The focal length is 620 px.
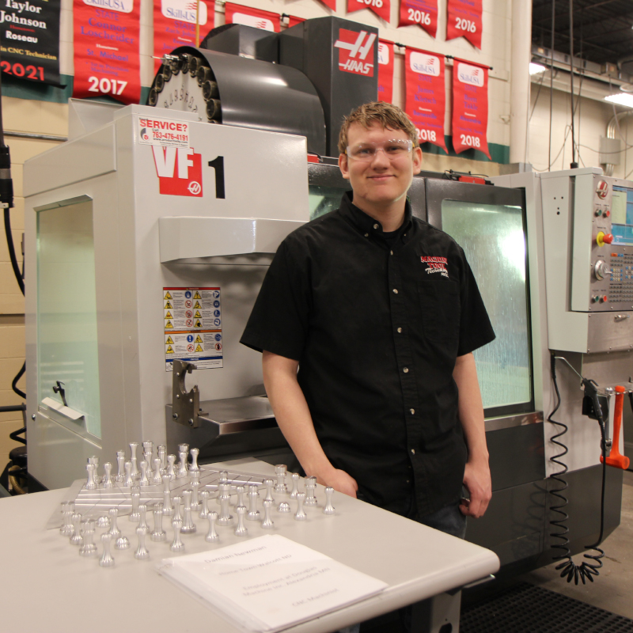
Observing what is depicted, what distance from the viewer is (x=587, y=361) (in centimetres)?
250

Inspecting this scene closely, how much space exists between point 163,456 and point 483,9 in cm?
477

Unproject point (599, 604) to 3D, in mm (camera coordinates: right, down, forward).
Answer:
(1158, 1181, 2545)

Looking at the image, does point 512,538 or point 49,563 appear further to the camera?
point 512,538

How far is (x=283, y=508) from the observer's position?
3.42 feet

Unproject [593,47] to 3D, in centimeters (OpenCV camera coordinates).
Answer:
(355, -345, 797)

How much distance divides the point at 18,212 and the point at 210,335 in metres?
1.87

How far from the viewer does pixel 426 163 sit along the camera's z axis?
4.54m

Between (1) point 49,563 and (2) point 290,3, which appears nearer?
(1) point 49,563

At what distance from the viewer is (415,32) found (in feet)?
14.7

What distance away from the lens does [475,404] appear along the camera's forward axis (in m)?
1.54

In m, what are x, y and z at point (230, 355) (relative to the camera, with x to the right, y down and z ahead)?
(-0.22, 0.10, 1.56)

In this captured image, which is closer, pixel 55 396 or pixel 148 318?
pixel 148 318

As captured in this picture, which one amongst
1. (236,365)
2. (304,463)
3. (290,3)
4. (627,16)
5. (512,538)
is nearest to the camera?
(304,463)

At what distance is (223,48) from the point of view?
2.26m

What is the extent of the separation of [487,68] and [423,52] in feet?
2.19

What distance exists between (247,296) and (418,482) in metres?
0.62

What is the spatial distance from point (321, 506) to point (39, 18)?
2.92 meters

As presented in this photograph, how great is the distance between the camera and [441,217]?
7.48 feet

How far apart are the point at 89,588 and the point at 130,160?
948 millimetres

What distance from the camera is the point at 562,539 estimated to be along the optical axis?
253 cm

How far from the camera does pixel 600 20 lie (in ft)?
23.4

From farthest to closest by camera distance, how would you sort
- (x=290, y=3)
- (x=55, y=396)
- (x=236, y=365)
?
(x=290, y=3) > (x=55, y=396) > (x=236, y=365)
